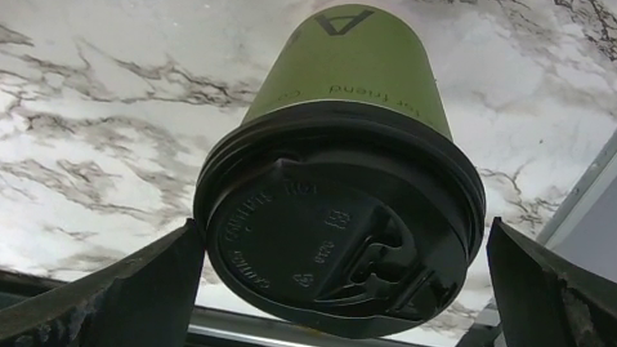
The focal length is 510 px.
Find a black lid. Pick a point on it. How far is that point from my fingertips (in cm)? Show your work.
Where the fingertips would meet: pixel (343, 233), depth ~ 14.9 cm
Black lid: pixel (339, 209), depth ~ 13.7 cm
Forward = object depth - fingertip depth = 13.7 - 14.9 = -1.2 cm
Right of the fingertips ~ -0.1 cm
Down from the fingertips ~ -0.8 cm
Distance = sqrt(forward**2 + right**2 + down**2) = sqrt((-1.2)**2 + (-0.1)**2 + (-0.8)**2) = 1.4 cm
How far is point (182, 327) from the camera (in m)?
0.131
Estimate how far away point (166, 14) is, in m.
0.231
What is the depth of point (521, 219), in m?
0.310
